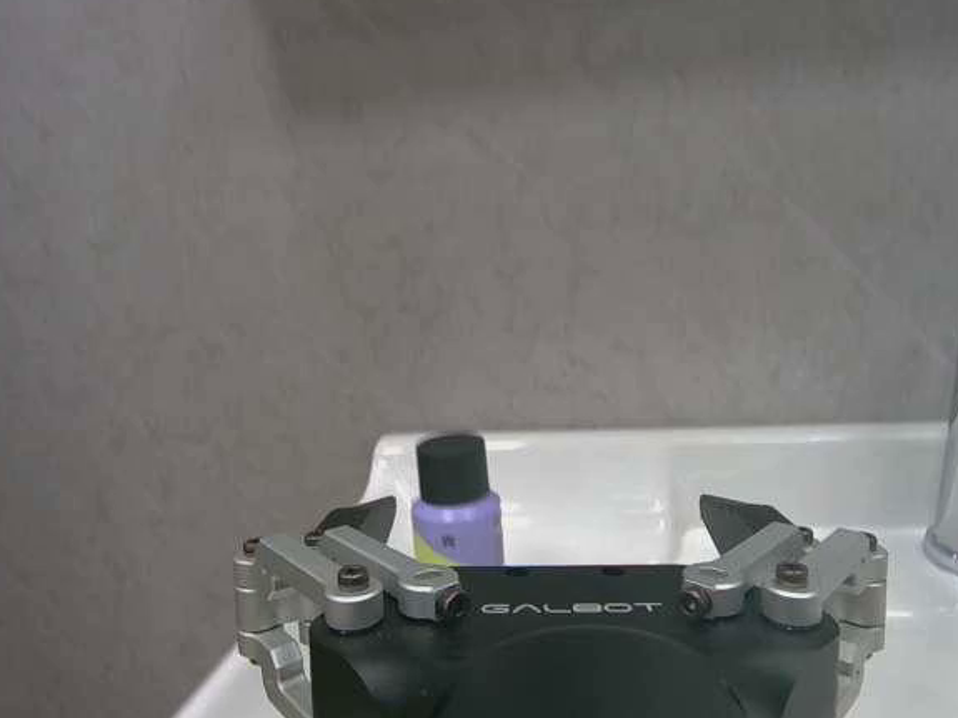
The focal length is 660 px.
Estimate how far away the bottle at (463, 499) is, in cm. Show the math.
Actual size ≈ 3.9 cm
Opposite edges: (417, 499), (498, 499)
Apparent size = 498 - 417 = 81 px
Depth = focal length × actual size / apparent size = 660 × 3.9 / 81 = 31.8 cm
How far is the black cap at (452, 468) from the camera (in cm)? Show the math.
Actual size ≈ 3.2 cm
Opposite edges: (418, 472), (486, 465)
Apparent size = √((486 - 418)² + (472 - 465)²) = 68 px
Depth = focal length × actual size / apparent size = 660 × 3.2 / 68 = 31.1 cm
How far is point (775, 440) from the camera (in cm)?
45.3
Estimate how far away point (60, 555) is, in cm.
58.6
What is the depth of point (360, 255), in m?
0.483
